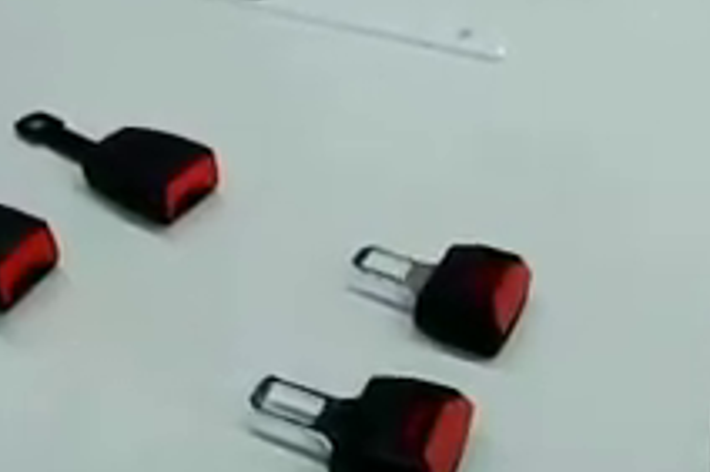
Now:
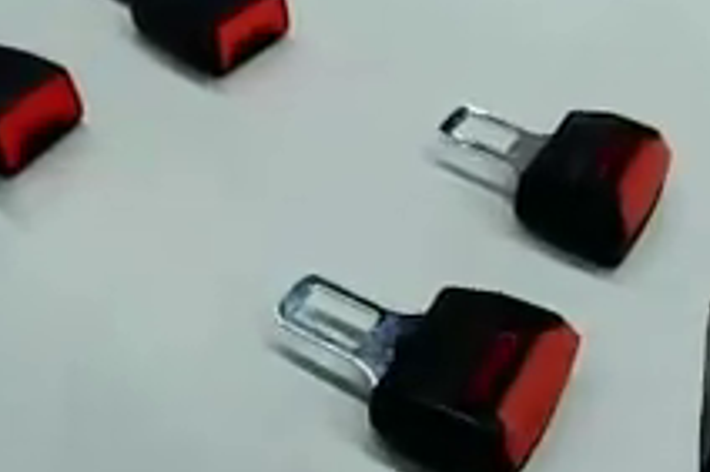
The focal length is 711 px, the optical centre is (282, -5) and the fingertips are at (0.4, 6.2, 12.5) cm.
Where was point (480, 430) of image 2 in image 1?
[411, 471]
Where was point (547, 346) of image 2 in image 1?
[451, 412]
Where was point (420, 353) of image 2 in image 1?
[360, 424]
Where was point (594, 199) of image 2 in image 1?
[474, 309]
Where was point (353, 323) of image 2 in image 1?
[305, 408]
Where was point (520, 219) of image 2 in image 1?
[418, 327]
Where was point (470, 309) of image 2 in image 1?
[393, 390]
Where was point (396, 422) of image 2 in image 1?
out of view
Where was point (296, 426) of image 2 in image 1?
out of view
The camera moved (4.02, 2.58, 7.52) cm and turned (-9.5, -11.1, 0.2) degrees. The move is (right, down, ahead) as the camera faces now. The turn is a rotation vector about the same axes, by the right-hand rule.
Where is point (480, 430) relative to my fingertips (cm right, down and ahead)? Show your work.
In image 1: (411, 471)
Lens distortion: too large to triangulate
Depth by eye ≈ 15.2 cm
Right of the camera ≈ 5.1 cm
Down from the camera ≈ 11.2 cm
Offset = (right, down, depth) − fingertips = (5.1, 11.2, 15.2) − (0.4, 6.2, 12.5) = (4.7, 5.0, 2.7) cm
Between the fingers? no
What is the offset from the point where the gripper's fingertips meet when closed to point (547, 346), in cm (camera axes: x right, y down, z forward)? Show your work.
In image 1: (451, 412)
Lens distortion: too large to triangulate
Depth by eye ≈ 16.9 cm
Right of the camera ≈ 7.3 cm
Down from the camera ≈ 9.7 cm
Offset = (right, down, depth) − fingertips = (7.3, 9.7, 16.9) − (0.4, 6.2, 12.5) = (6.9, 3.5, 4.4) cm
Between the fingers? no
